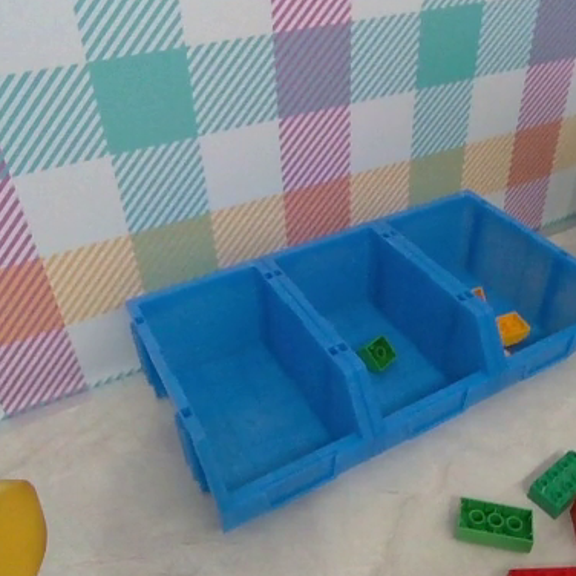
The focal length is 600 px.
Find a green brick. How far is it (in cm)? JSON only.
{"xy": [504, 527], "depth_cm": 51.9}
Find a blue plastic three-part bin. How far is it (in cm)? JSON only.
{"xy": [248, 345], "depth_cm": 70.8}
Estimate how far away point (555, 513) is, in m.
0.541
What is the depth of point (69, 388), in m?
0.681
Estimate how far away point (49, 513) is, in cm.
55.1
